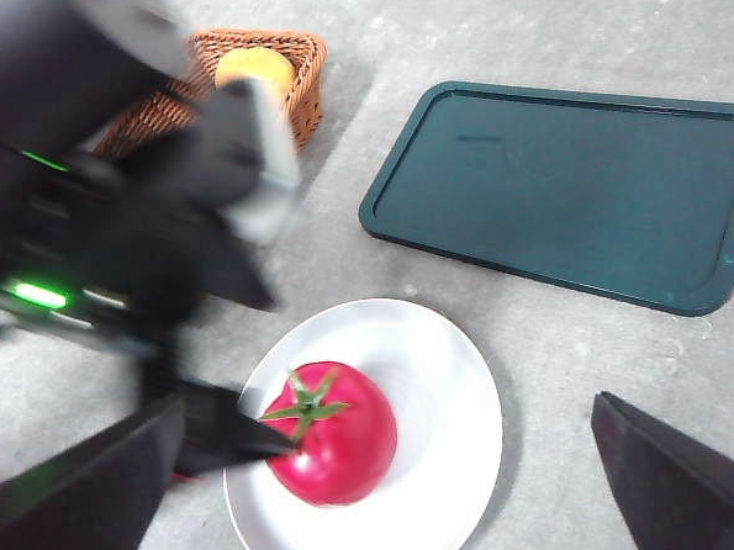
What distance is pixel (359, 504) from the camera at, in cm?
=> 33.7 cm
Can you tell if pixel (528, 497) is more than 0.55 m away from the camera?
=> no
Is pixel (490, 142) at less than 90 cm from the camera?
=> yes
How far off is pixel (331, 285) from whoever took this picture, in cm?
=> 43.2 cm
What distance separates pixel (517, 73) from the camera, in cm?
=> 47.0 cm
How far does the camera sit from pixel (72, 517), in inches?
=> 3.5 in
